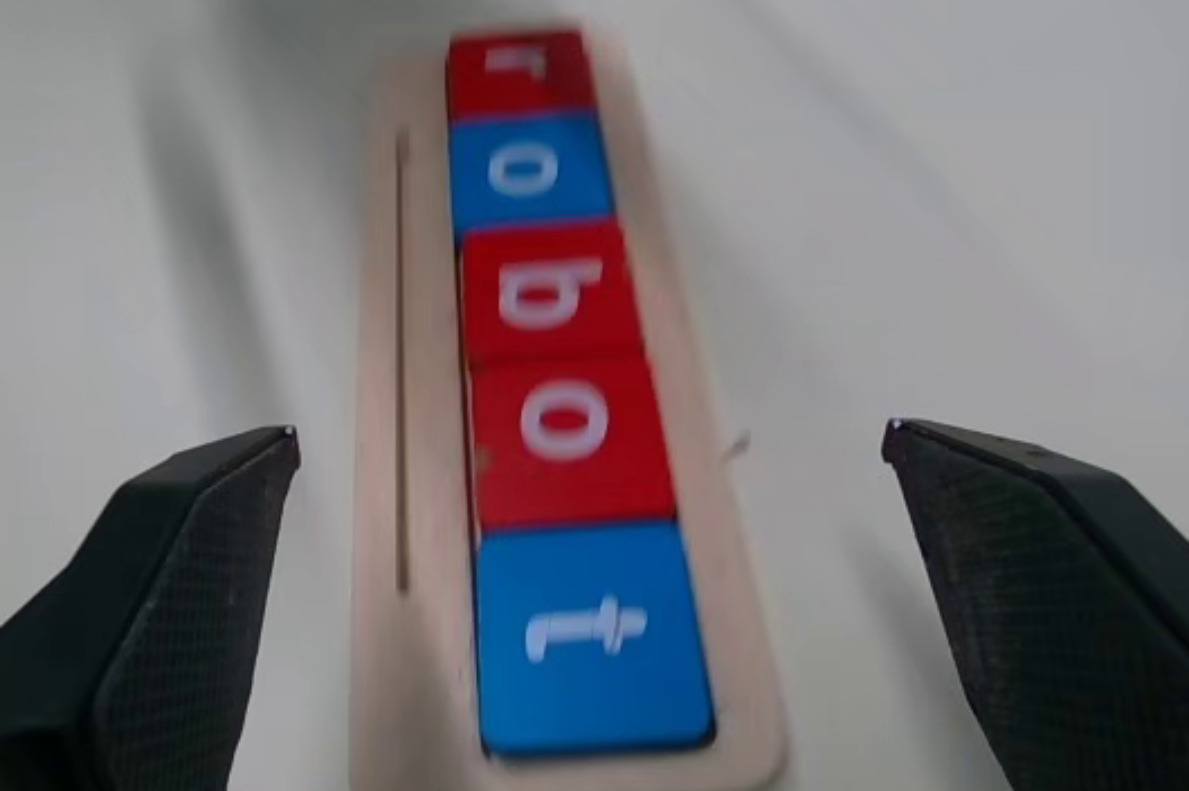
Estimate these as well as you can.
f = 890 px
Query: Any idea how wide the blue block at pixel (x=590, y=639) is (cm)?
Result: 3.0 centimeters
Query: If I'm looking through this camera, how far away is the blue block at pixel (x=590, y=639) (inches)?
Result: 4.8 inches
